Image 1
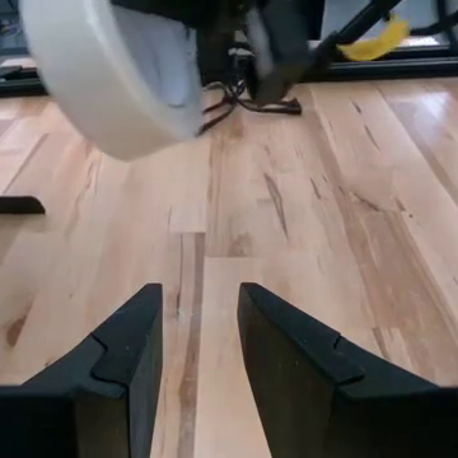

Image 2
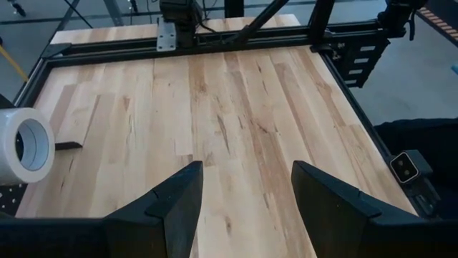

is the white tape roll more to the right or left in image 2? left
